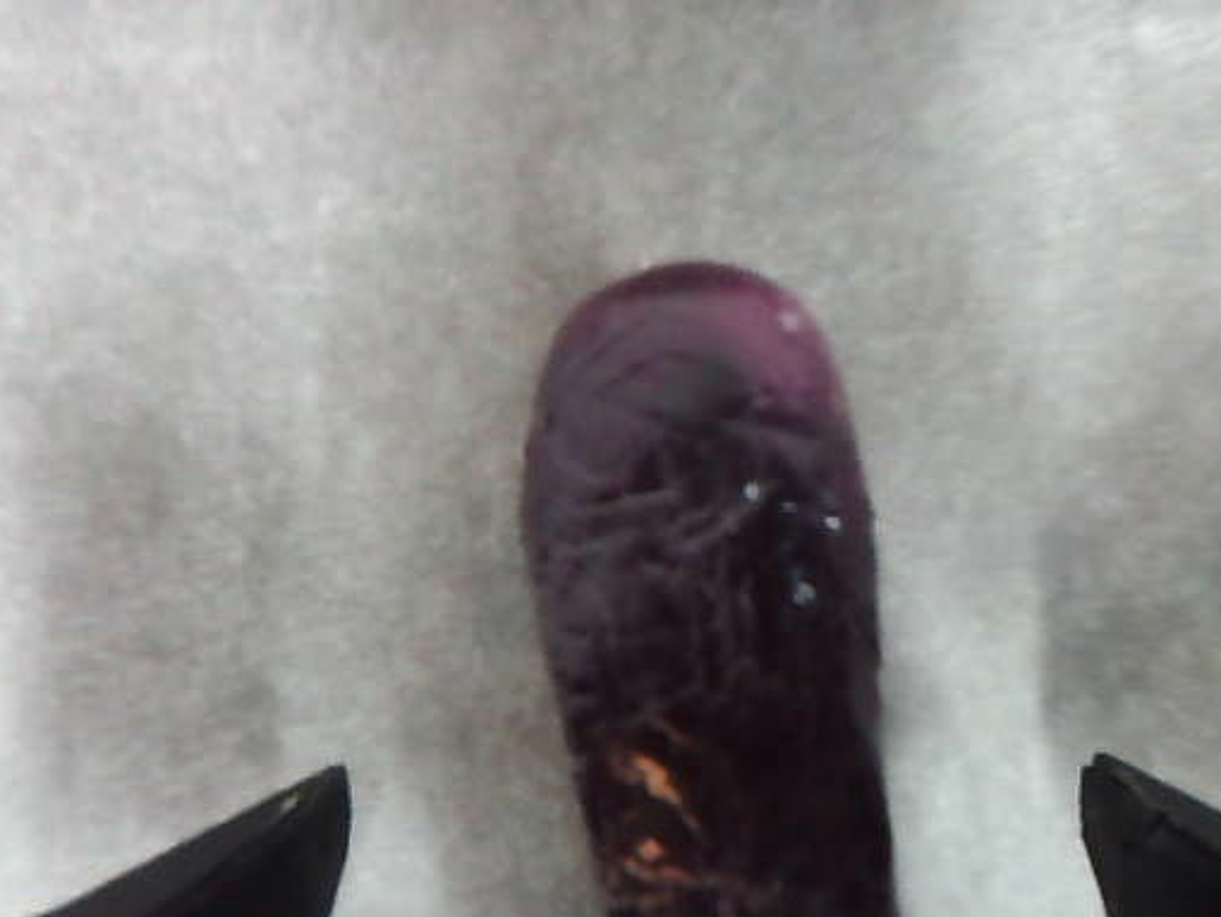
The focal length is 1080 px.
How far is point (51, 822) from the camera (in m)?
0.15
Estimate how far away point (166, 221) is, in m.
0.15
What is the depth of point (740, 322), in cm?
11.7
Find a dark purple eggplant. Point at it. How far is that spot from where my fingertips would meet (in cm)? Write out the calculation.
Where the fingertips would meet: at (719, 796), depth ≈ 13.3 cm
Dark purple eggplant: at (693, 508), depth ≈ 11.3 cm
Forward = object depth - fingertip depth = 11.3 - 13.3 = -2.0 cm
Right of the fingertips ≈ -0.3 cm
Down from the fingertips ≈ -3.4 cm
Straight-line distance = sqrt(forward^2 + right^2 + down^2) = sqrt((-2.0)^2 + (-0.3)^2 + (-3.4)^2) = 4.0 cm
